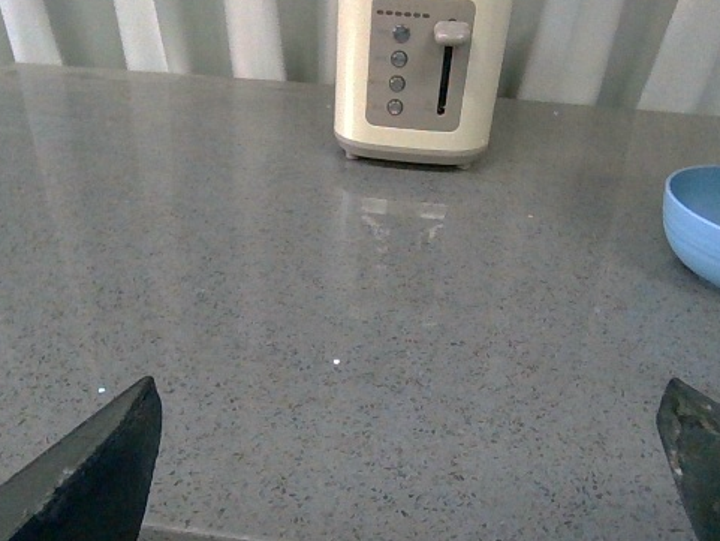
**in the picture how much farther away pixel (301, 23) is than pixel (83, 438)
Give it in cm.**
70.6 cm

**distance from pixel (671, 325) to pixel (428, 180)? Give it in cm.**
25.1 cm

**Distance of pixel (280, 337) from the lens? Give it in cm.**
34.8 cm

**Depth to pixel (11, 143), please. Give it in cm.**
59.3 cm

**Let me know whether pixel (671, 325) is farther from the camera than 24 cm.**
yes

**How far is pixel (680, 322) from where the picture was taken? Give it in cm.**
37.8 cm

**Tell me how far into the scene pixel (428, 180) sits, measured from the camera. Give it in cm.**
55.3 cm

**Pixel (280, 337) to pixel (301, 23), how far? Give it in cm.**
57.1 cm

